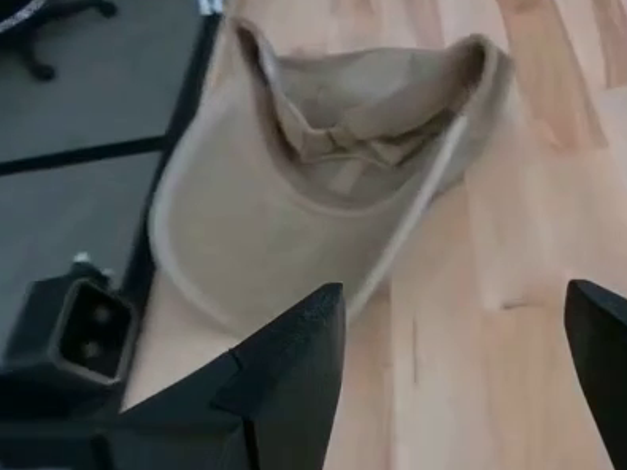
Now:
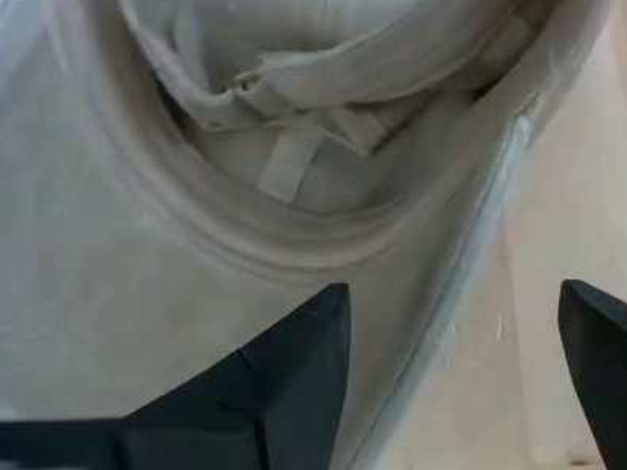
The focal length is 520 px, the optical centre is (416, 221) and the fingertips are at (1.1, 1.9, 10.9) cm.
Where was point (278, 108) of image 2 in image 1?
[347, 140]
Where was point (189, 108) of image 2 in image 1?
[299, 145]
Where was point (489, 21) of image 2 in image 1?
[449, 88]
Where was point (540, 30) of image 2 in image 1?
[471, 89]
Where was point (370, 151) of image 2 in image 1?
[395, 164]
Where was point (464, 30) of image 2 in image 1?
[436, 93]
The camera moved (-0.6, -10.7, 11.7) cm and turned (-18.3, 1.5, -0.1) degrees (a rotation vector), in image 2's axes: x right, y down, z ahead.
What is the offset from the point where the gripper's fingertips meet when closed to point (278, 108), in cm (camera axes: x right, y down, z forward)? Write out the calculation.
Match in image 1: (347, 140)
Lens distortion: small
With the camera's turn undone = (347, 140) rotated by (18.3, -1.5, 0.1) degrees = (325, -47)
Parallax in y = -47 - 108 = -155 px
Pixels from centre = -47 - 221 = -268 px
Depth = (focal length * move down - pixels from centre * move ahead) / parallax = (520 * (-10.7) - (-268) * 11.7) / (-155) = (-5564 - (-3135.6)) / (-155) = -2428.4 / (-155) = 15.7 cm
Right of the camera = (x - centre x) * depth / focal length = (278 - 416) * 15.7 / 520 = -4.2 cm
Down from the camera = (y - centre y) * depth / focal length = (108 - 221) * 15.7 / 520 = -3.4 cm
Offset = (right, down, depth) - fingertips = (-4.2, -3.4, 15.7) - (1.1, 1.9, 10.9) = (-5.3, -5.3, 4.8) cm
Between the fingers? no
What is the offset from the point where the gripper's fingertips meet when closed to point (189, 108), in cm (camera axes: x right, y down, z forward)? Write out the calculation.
Match in image 1: (299, 145)
Lens distortion: small
With the camera's turn undone = (299, 145) rotated by (18.3, -1.5, 0.1) degrees = (271, -41)
Parallax in y = -41 - 108 = -149 px
Pixels from centre = -41 - 221 = -262 px
Depth = (focal length * move down - pixels from centre * move ahead) / parallax = (520 * (-10.7) - (-262) * 11.7) / (-149) = (-5564 - (-3065.4)) / (-149) = -2498.6 / (-149) = 16.8 cm
Right of the camera = (x - centre x) * depth / focal length = (189 - 416) * 16.8 / 520 = -7.3 cm
Down from the camera = (y - centre y) * depth / focal length = (108 - 221) * 16.8 / 520 = -3.7 cm
Offset = (right, down, depth) - fingertips = (-7.3, -3.7, 16.8) - (1.1, 1.9, 10.9) = (-8.4, -5.6, 5.9) cm
Between the fingers? no
